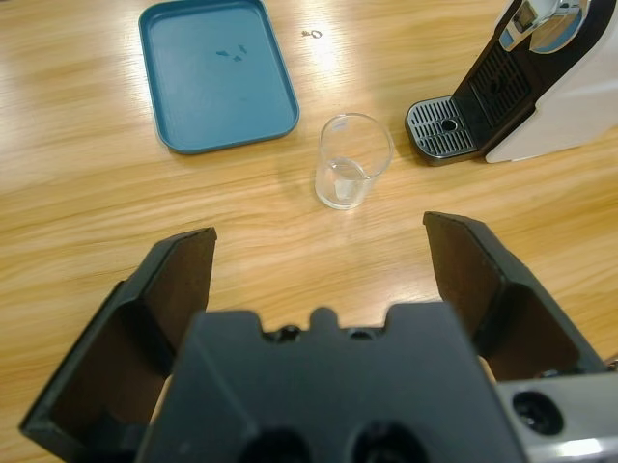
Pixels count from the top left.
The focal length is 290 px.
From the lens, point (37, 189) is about 31 centimetres away.
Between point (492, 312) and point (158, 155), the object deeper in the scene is point (158, 155).
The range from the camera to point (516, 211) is 37 centimetres.
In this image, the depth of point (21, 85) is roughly 34 centimetres.
